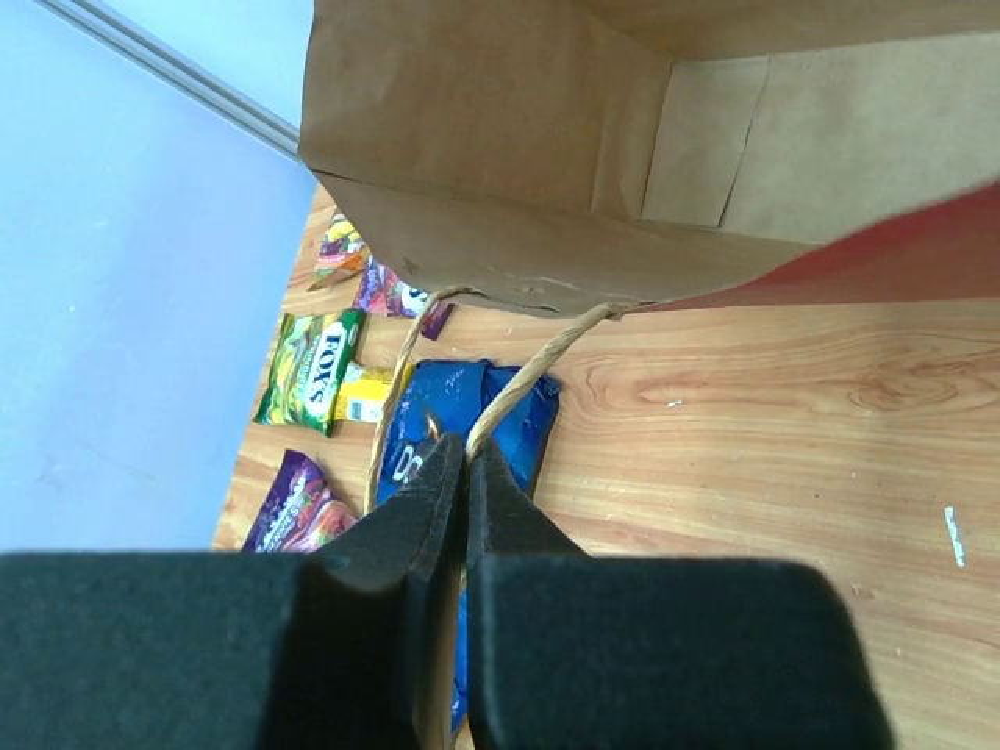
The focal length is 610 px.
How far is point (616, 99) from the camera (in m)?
0.353
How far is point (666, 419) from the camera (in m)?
0.385
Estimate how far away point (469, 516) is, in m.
0.101
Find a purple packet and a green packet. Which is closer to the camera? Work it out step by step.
Purple packet: pixel (300, 516), depth: about 57.7 cm
Green packet: pixel (314, 352), depth: about 65.1 cm
Depths: 57.7 < 65.1
Closer: purple packet
